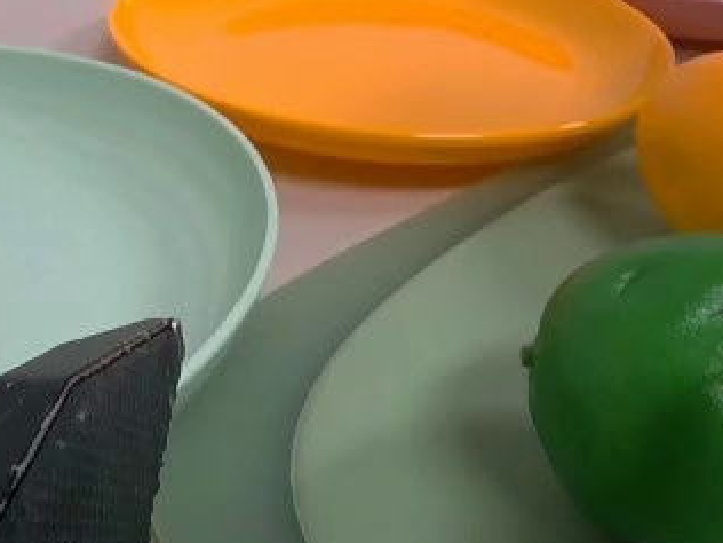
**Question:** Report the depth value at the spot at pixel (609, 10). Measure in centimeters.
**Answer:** 33.8 centimeters.

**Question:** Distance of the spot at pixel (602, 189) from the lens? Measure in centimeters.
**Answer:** 25.1 centimeters.

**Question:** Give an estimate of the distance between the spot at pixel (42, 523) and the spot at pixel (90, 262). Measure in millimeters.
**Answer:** 152 millimeters.

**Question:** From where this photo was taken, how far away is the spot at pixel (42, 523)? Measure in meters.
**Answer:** 0.070 meters.

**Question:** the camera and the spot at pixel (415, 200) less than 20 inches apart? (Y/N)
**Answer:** Y.

